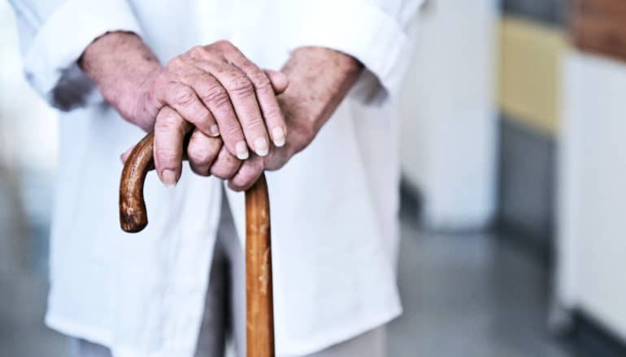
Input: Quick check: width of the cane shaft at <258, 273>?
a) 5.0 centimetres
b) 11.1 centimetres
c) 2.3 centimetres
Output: c
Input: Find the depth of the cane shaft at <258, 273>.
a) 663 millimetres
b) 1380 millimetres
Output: b
